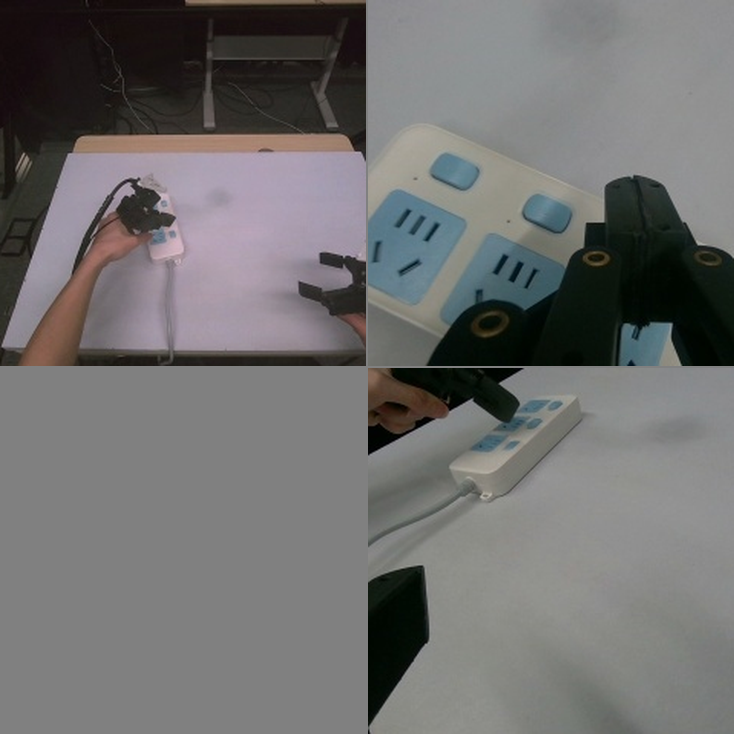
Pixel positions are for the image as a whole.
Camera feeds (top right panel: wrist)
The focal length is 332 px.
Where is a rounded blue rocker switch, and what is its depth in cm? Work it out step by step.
Position in the image: (454, 168)
Edge pixels: (433, 161), (475, 180)
Span in the image = sqrt((475 - 433)**2 + (180 - 161)**2) = 46 px
Real span ~ 1.9 cm
Distance from the camera = focal length * real span / span in the image = 332 * 1.9 / 46 = 13.7 cm
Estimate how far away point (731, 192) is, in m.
0.18
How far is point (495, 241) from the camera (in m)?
0.13
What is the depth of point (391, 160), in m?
0.14
